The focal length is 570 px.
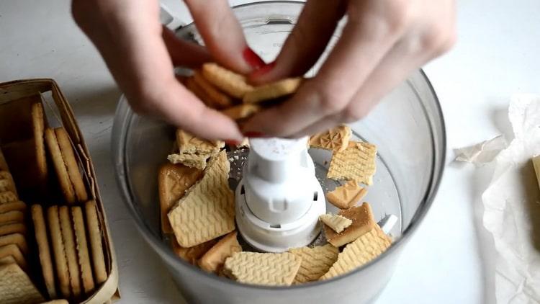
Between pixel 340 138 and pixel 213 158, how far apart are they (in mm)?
126

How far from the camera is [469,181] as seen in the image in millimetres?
566

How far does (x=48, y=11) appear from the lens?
0.67 m

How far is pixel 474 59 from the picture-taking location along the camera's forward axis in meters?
0.63

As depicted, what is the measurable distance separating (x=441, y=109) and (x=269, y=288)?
22 centimetres

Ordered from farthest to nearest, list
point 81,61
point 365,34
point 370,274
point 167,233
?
point 81,61 > point 167,233 > point 370,274 > point 365,34

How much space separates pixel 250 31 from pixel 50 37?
0.23 m

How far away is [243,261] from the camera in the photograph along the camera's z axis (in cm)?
48

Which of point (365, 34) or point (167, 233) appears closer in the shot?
point (365, 34)

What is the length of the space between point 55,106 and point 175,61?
0.77ft

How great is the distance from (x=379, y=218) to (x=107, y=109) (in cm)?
30

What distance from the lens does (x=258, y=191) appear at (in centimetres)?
47

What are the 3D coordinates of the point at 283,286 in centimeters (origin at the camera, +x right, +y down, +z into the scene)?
(1, 9, 40)

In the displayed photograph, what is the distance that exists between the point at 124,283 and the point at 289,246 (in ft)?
0.50

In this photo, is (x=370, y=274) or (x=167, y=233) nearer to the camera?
(x=370, y=274)

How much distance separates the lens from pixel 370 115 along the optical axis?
2.02 ft

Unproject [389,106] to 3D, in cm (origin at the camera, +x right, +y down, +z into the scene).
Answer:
(13, -5, 60)

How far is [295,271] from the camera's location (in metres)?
0.48

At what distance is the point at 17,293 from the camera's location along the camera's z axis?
450 millimetres

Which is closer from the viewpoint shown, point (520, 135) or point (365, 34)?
point (365, 34)

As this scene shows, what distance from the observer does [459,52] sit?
0.64 meters

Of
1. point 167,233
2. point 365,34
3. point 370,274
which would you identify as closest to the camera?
point 365,34

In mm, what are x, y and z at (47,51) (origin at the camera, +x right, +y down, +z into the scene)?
(-251, -113, 646)
